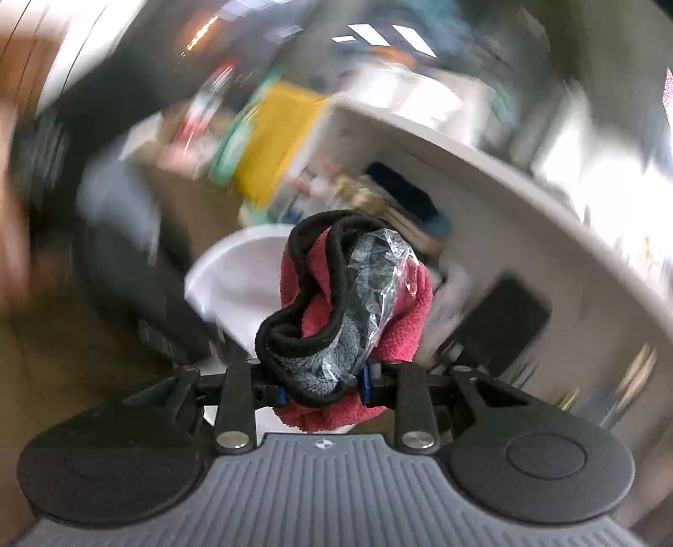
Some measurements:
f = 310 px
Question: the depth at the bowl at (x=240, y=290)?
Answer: 8.1 inches.

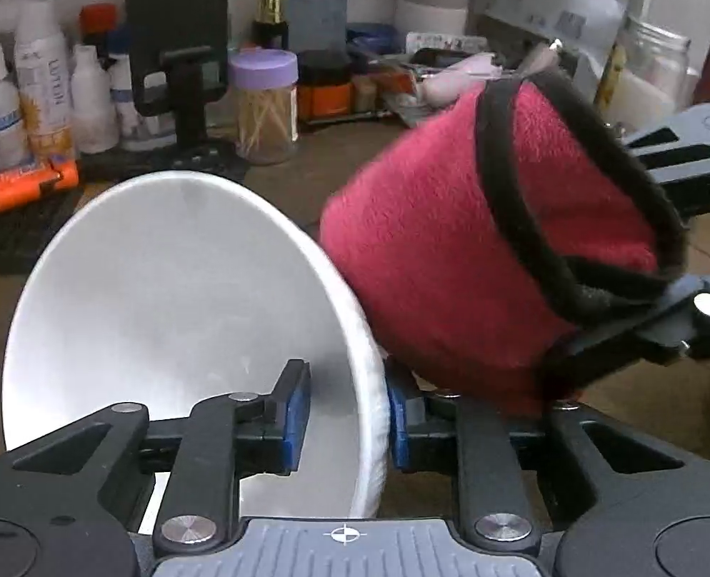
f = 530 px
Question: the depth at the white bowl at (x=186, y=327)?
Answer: 6.6 inches.

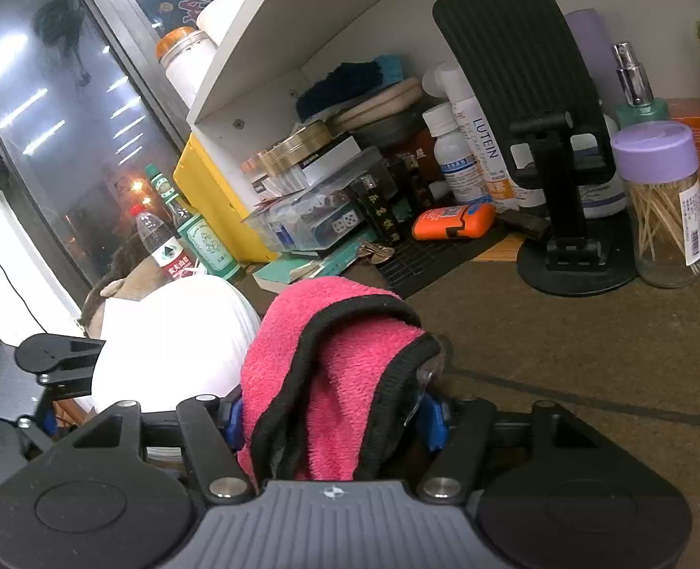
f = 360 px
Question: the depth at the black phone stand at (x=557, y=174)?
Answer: 6.3 inches.

